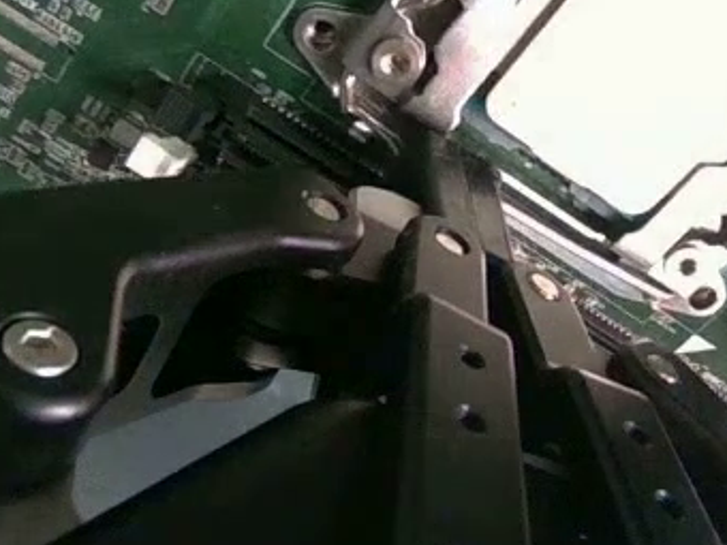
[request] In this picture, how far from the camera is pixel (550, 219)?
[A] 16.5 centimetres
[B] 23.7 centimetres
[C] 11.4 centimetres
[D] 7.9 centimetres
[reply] A
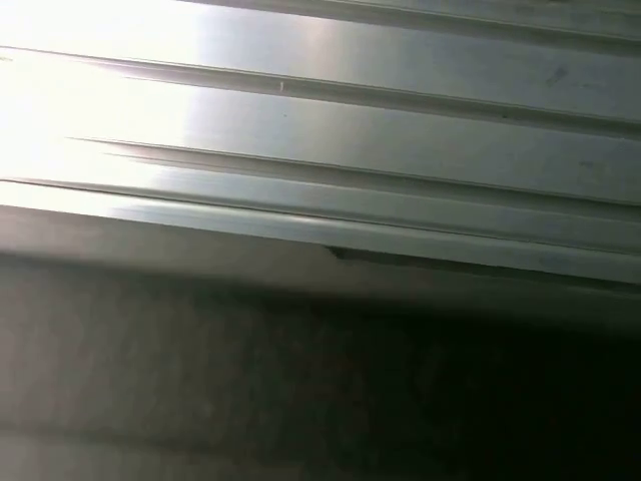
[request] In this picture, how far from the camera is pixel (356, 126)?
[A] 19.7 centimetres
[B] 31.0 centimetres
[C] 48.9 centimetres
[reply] A
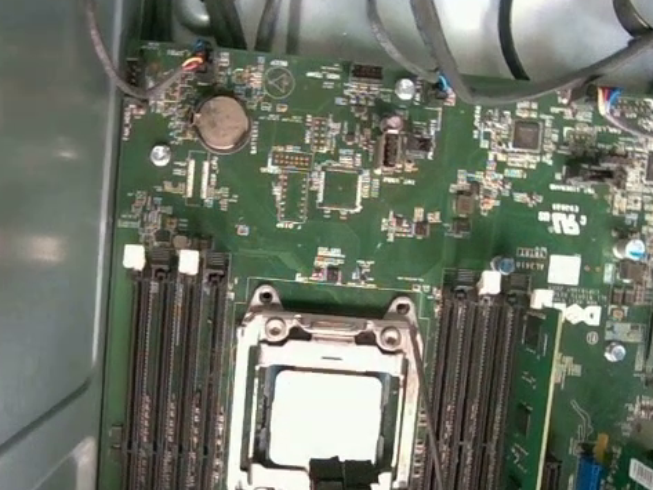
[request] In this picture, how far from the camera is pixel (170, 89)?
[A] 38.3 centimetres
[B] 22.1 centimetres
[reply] B
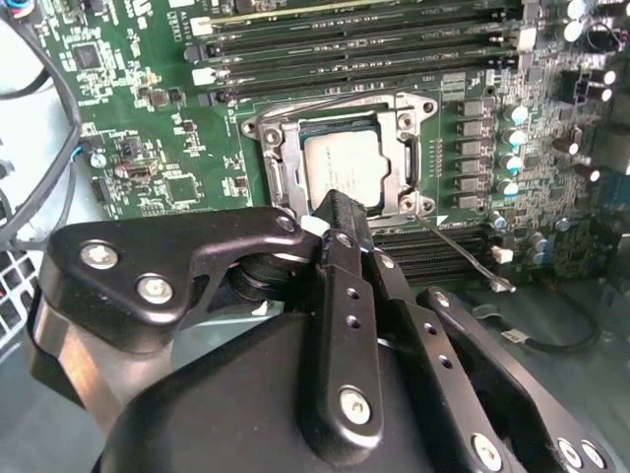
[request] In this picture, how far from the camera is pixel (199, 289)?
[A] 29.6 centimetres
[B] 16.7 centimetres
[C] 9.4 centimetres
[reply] C
